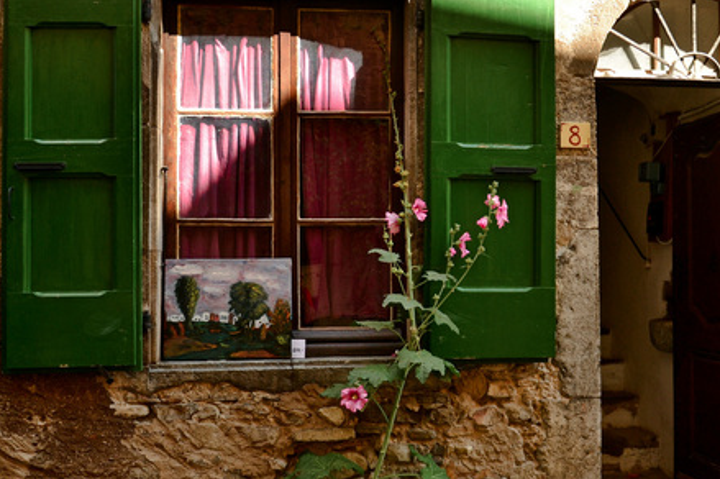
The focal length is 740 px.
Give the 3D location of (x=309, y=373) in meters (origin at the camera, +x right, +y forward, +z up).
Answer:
(-0.22, 3.23, -0.58)

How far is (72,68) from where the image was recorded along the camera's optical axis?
10.5 ft

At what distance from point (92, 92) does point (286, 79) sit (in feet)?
2.74

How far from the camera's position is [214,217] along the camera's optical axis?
3437 millimetres

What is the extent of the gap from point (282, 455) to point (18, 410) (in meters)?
1.12

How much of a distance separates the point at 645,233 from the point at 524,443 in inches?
98.3

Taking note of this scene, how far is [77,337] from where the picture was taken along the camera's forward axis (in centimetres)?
313

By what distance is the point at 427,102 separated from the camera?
3.26m

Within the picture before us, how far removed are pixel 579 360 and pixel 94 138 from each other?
7.59ft

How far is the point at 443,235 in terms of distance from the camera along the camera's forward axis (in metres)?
3.21

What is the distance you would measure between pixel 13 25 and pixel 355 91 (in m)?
1.46

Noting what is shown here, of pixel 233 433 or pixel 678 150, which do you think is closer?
pixel 233 433

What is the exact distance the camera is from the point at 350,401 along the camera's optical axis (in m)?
2.91

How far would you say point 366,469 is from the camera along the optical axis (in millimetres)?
3230

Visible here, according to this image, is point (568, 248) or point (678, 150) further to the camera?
point (678, 150)

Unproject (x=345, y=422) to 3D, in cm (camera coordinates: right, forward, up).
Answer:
(-6, 323, -79)

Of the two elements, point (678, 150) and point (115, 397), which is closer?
point (115, 397)

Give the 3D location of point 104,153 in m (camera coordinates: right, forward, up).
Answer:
(-1.06, 3.15, 0.36)

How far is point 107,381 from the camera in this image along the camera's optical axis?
3.21 m

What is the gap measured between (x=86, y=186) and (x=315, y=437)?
143 centimetres

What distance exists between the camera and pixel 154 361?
3.29 metres
